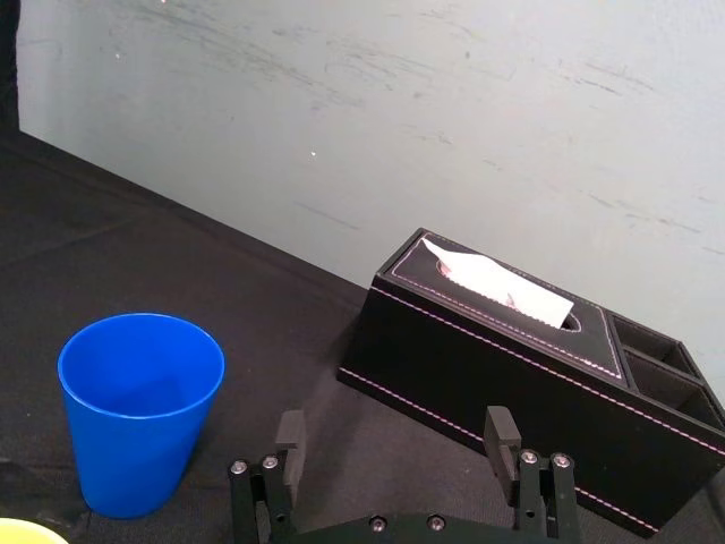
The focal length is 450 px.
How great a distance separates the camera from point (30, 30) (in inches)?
31.63

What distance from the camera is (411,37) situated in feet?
2.003

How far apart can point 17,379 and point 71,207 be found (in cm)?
23.2

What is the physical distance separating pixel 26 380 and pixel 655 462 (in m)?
0.380

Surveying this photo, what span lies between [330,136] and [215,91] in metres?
0.214

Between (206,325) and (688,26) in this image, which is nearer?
(206,325)

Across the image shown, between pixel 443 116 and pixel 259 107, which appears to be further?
pixel 259 107

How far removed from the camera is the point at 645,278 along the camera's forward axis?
0.617 m

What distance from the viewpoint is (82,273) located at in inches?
13.80

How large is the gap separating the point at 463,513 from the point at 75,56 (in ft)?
3.131

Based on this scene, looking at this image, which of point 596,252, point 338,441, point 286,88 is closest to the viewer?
point 338,441

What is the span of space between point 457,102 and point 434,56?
6.9cm

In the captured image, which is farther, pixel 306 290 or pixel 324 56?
pixel 324 56

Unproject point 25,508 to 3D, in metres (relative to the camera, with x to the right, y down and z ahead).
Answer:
(-0.154, 0.103, 0.200)

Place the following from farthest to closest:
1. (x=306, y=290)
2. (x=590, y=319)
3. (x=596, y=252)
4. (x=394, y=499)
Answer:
(x=596, y=252), (x=306, y=290), (x=590, y=319), (x=394, y=499)

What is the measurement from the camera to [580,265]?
63.9 cm

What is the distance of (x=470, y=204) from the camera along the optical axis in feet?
2.168

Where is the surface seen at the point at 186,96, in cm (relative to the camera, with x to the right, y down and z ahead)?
(-30.6, -30.9, 75.1)

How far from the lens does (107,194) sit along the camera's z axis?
47.2 cm

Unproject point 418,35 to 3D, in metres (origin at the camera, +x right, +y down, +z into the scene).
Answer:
(0.071, -0.333, 0.607)

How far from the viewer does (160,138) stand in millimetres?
797

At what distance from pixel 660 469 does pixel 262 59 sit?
0.708 metres

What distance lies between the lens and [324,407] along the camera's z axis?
1.016ft
